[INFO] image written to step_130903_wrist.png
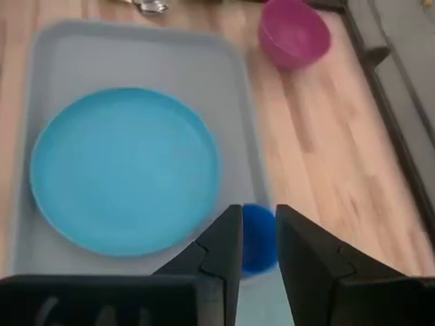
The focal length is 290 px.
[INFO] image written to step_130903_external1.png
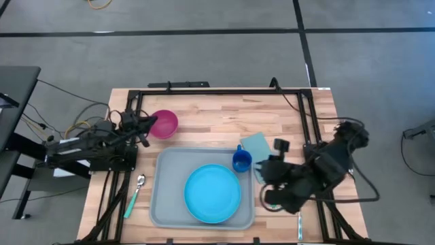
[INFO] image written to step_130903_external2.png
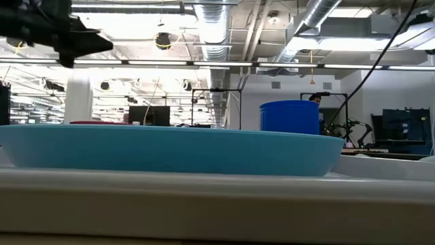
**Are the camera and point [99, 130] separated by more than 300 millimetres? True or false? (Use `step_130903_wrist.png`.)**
True.

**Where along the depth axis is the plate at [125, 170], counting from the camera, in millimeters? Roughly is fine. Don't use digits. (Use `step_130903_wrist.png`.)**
Four hundred thirty-six millimetres.

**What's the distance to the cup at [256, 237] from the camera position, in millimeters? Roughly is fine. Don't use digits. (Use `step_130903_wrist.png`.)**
Three hundred ninety-seven millimetres.

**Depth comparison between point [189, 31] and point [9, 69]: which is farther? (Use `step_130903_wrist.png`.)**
Point [189, 31].

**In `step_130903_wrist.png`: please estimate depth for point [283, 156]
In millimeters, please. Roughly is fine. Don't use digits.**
Five hundred twenty-seven millimetres.

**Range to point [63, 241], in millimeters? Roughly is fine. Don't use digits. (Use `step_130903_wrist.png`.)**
Three hundred eighty-seven millimetres.

